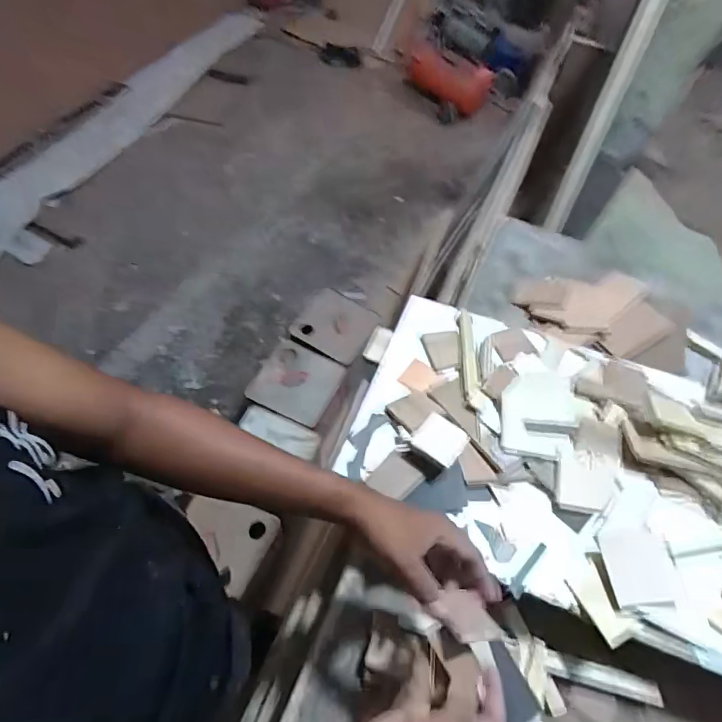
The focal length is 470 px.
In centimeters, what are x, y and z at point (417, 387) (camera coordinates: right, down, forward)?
(8.4, 3.9, 68.9)

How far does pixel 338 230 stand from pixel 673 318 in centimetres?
152.8

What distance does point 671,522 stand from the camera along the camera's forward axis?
0.570 metres

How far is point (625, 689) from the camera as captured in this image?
0.555m

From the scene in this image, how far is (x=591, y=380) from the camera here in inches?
26.94

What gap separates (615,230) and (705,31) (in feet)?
2.510

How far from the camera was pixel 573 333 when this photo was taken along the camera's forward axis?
2.712ft

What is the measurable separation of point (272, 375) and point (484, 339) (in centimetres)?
78.0

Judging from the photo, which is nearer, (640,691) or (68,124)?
(640,691)

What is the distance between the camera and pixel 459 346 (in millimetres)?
764

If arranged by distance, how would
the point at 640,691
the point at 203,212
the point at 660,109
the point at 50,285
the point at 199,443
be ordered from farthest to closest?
the point at 203,212, the point at 50,285, the point at 660,109, the point at 640,691, the point at 199,443

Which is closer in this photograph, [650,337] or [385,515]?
[385,515]

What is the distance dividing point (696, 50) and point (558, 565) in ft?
4.022

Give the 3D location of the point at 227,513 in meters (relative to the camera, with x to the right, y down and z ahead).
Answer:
(-0.326, 0.372, 1.140)

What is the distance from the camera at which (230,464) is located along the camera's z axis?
0.450 m

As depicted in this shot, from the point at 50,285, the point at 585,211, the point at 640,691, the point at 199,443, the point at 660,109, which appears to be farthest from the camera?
the point at 50,285

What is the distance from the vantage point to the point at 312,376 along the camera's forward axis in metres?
1.384

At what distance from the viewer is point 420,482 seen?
605 millimetres

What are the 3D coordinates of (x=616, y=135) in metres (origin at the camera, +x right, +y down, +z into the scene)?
(0.666, -0.588, 1.218)

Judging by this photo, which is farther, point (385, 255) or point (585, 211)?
point (385, 255)

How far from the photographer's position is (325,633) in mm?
603

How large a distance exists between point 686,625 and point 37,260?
211.3cm

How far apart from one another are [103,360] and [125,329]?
0.136 m
